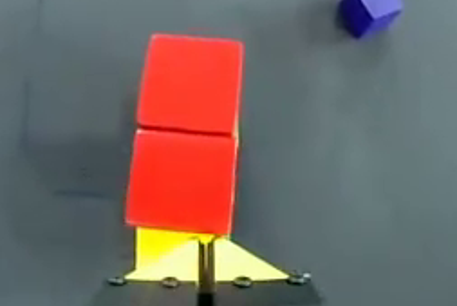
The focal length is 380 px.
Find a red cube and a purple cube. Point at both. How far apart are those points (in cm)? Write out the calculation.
Red cube: pixel (181, 187), depth ≈ 11.0 cm
Purple cube: pixel (371, 6), depth ≈ 23.1 cm
Offset in the image plane ≈ 14.6 cm
Depth offset = 23.1 - 11.0 = 12.1 cm
Straight-line distance = sqrt(offset in the image plane^2 + depth offset^2) = sqrt(14.6^2 + 12.1^2) = 19.0 cm
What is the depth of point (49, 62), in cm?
25.1
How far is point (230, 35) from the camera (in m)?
0.257
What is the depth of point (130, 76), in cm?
24.8
